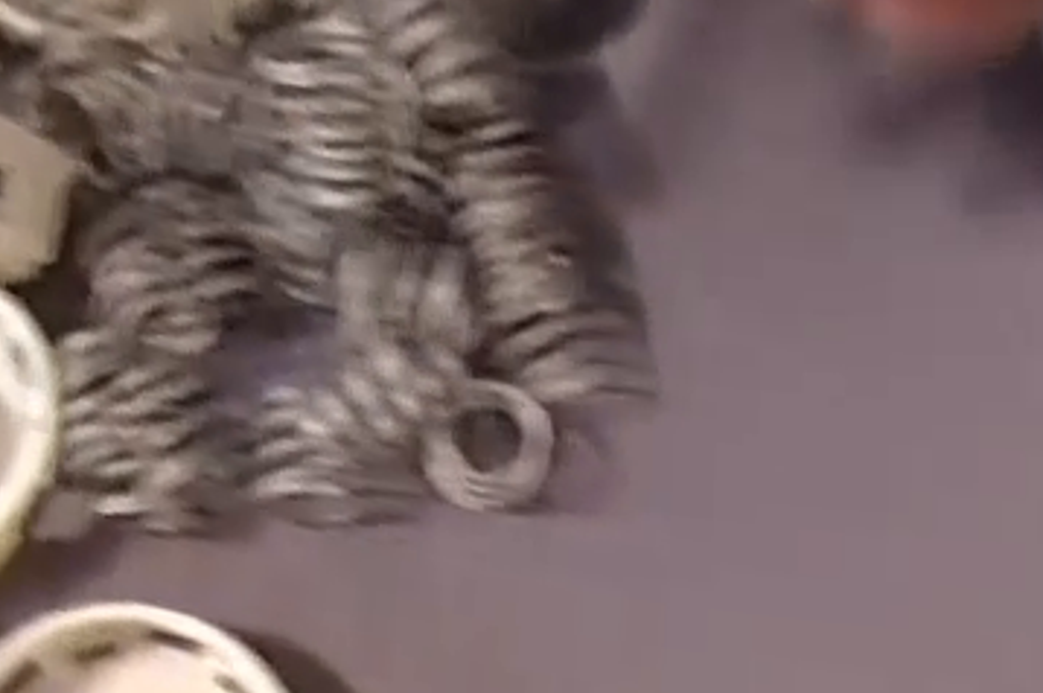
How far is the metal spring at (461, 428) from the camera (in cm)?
32.6
